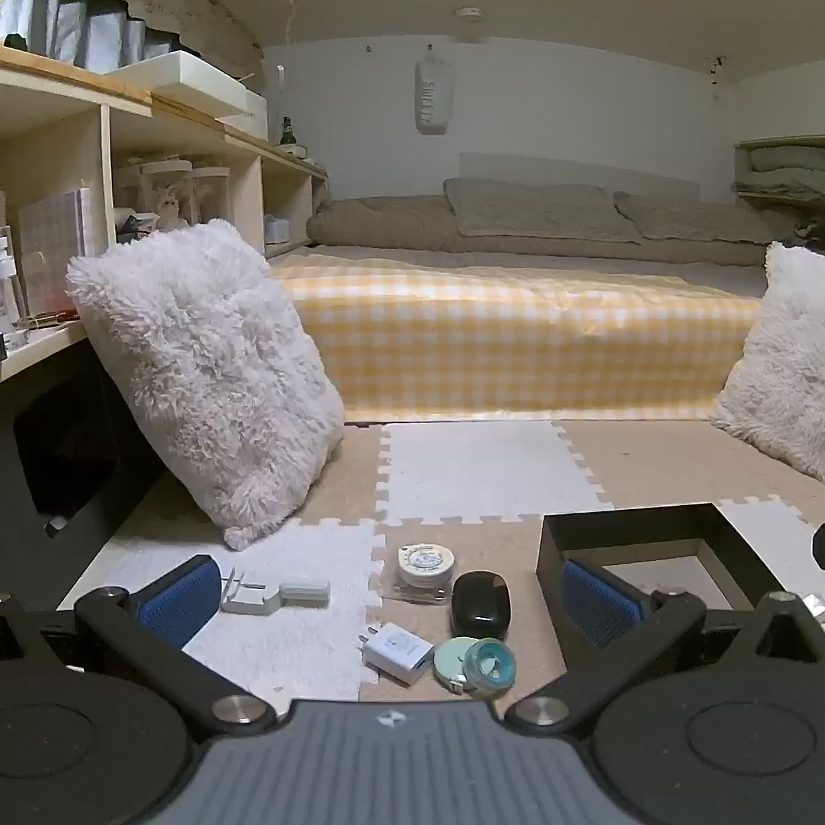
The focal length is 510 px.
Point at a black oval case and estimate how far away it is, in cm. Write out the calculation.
Position in the image: (479, 604)
Opposite edges: (450, 602), (510, 606)
Size in pixels = sqrt((510 - 450)^2 + (606 - 602)^2) = 60 px
Physical size ≈ 5.3 cm
Distance = focal length * physical size / size in pixels = 510 * 5.3 / 60 = 45.0 cm
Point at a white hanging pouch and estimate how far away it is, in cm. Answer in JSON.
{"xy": [431, 100], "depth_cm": 178.2}
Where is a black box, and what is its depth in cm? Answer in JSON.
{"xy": [633, 537], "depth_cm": 47.7}
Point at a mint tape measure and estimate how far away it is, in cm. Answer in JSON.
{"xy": [457, 665], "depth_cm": 37.8}
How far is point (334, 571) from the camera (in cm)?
51.3
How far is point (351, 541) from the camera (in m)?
0.563
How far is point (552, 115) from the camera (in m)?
1.840
